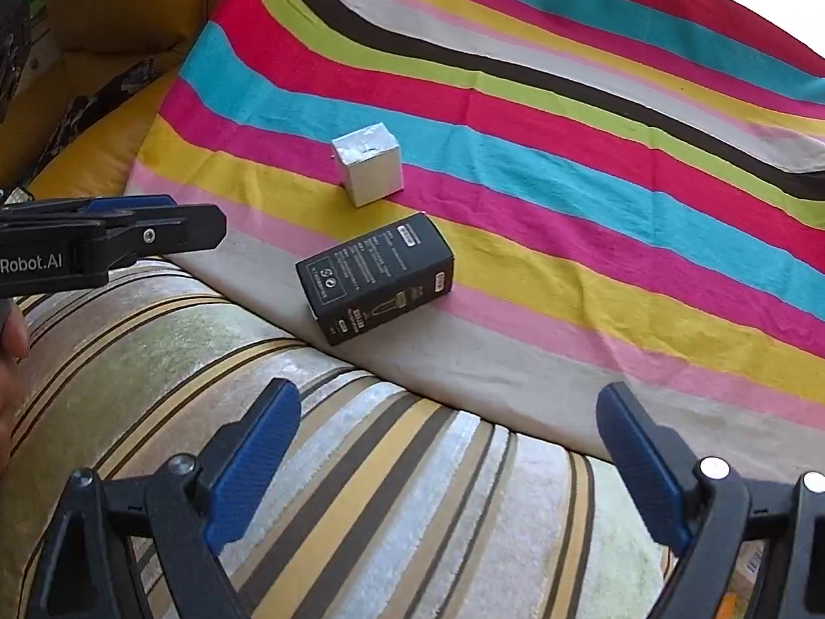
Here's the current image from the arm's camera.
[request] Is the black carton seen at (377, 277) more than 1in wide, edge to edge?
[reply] Yes.
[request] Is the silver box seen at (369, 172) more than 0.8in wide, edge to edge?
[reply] Yes.
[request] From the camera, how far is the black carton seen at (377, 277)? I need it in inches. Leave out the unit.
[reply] 8.0
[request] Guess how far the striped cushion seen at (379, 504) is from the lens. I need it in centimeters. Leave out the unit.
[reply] 12.2
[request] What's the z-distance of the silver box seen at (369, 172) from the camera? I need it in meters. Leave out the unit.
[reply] 0.258
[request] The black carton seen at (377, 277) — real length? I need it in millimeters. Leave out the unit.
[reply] 80
